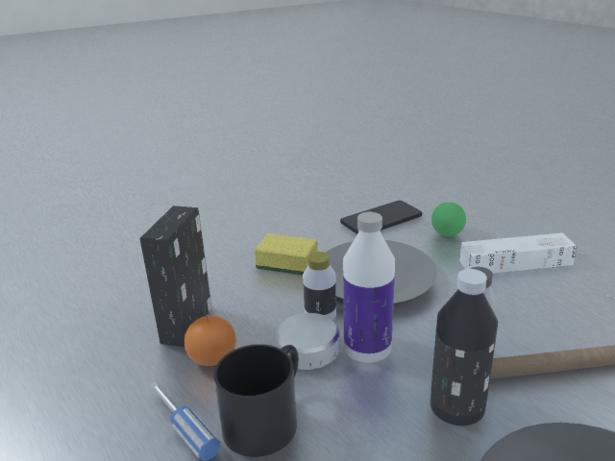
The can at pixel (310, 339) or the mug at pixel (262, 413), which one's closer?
Comparing how far the mug at pixel (262, 413) and the can at pixel (310, 339) are from the camera, the nearer is the mug.

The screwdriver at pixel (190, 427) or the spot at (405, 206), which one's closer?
Comparing how far the spot at (405, 206) and the screwdriver at pixel (190, 427) are from the camera, the nearer is the screwdriver at pixel (190, 427).

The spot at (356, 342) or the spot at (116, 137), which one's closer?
Comparing how far the spot at (116, 137) and the spot at (356, 342) are from the camera, the nearer is the spot at (356, 342).

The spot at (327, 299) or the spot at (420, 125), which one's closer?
Comparing how far the spot at (420, 125) and the spot at (327, 299) are from the camera, the nearer is the spot at (327, 299).

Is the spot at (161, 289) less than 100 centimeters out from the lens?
yes

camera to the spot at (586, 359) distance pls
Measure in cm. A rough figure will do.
Measured from the camera, the spot at (586, 359) is 72 centimeters away.

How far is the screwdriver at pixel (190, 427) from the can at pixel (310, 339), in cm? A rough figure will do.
Measured point to point, the screwdriver at pixel (190, 427) and the can at pixel (310, 339) are 19 centimeters apart.

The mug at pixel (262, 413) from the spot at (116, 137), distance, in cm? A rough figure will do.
A straight line from the mug at pixel (262, 413) to the spot at (116, 137) would be 118 centimeters long.

